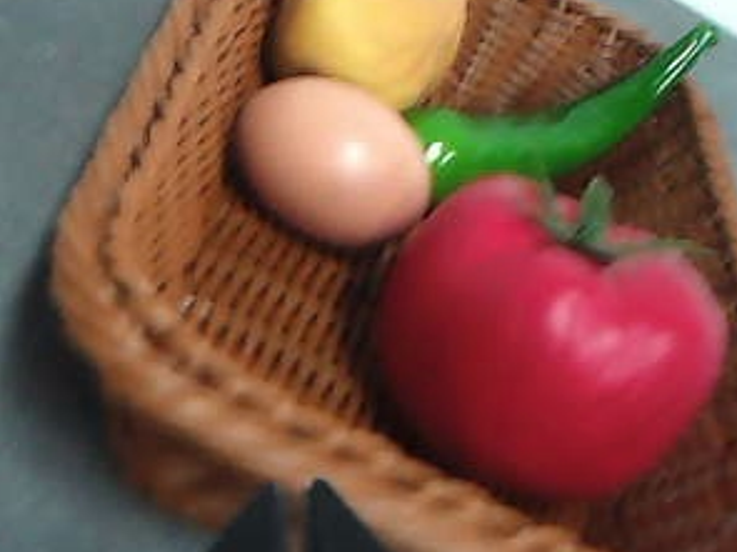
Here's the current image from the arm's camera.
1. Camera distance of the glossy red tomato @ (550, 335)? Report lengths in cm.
25.7cm.
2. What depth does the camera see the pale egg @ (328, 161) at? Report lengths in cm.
30.9cm.
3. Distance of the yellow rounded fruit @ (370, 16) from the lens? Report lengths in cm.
34.6cm.
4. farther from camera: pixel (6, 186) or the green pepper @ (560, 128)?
The green pepper @ (560, 128).
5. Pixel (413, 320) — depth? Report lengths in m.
0.276m.
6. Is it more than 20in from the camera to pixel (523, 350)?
No.
